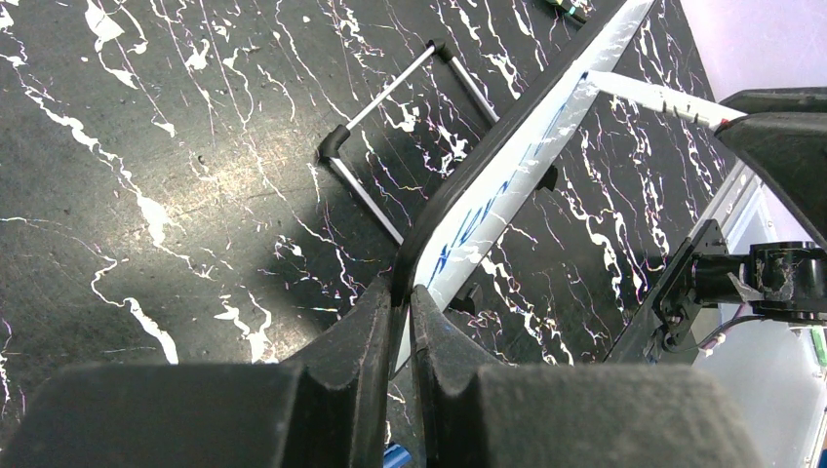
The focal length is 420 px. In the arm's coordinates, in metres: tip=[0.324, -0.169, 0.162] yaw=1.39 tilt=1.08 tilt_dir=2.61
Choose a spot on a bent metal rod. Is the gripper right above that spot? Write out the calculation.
Bent metal rod: at (390, 89)
Where the gripper would land: (279, 284)
Error right in the image ≈ 0.080 m
Error up in the image ≈ 0.150 m
Image right, in the arm's axes = (cos(yaw), sin(yaw)) = (cos(1.39), sin(1.39)) = (0.180, 0.984)
Image up, in the arm's axes = (-sin(yaw), cos(yaw)) = (-0.984, 0.180)
Move = error right · image right + error up · image up = 0.080 · (0.180, 0.984) + 0.150 · (-0.984, 0.180) = (-0.133, 0.106) m
Target = tip + move = (0.324, -0.169) + (-0.133, 0.106) = (0.191, -0.063) m
Length of the move = √((-0.133)² + 0.106²) = 0.170 m
Lined up (within 0.02 m)? 0.170 ≥ 0.02, so no
